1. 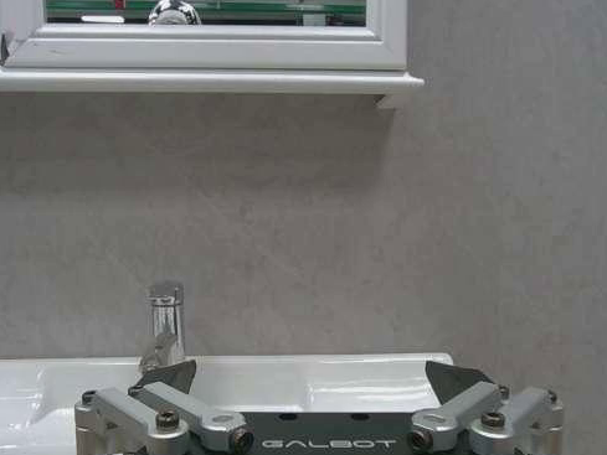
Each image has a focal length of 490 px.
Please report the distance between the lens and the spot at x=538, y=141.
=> ~74.4 cm.
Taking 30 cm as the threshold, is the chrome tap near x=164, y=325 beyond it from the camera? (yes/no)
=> Yes.
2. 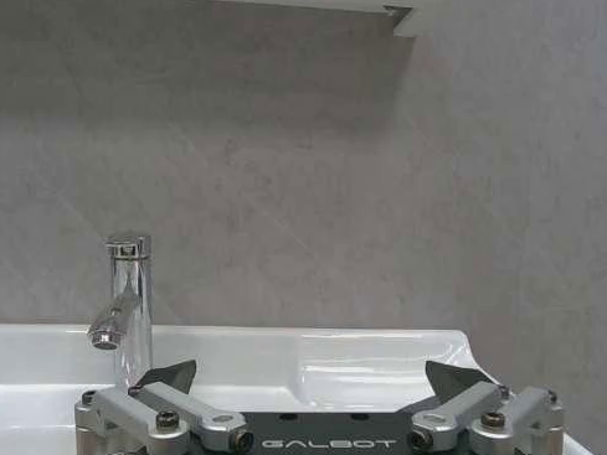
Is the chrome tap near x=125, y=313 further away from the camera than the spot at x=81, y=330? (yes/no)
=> No.
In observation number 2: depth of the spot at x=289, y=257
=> ~59.9 cm.
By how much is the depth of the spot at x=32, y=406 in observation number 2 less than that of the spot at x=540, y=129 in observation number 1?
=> 23.8 cm.
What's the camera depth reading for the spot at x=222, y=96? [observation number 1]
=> ~69.1 cm.
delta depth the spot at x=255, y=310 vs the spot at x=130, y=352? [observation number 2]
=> ~9.5 cm.
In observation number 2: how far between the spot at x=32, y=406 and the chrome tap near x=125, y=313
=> ~17.9 cm.
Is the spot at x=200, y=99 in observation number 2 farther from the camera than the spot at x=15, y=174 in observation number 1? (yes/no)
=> No.
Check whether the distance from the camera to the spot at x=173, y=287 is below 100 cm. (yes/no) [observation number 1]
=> Yes.
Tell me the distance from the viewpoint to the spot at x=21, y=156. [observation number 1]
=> ~67.4 cm.
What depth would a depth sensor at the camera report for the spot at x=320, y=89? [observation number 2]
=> ~58.8 cm.
